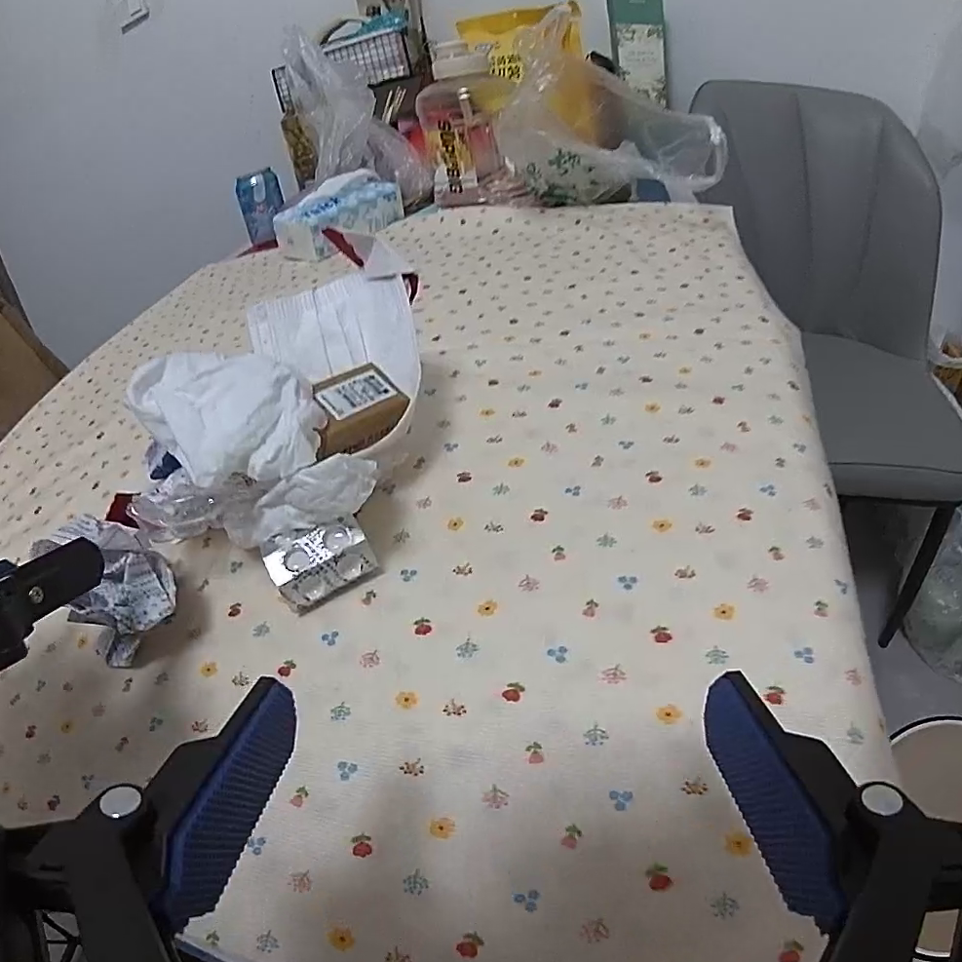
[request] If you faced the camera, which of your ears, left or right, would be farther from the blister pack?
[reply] Left.
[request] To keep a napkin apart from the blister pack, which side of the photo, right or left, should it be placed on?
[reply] Right.
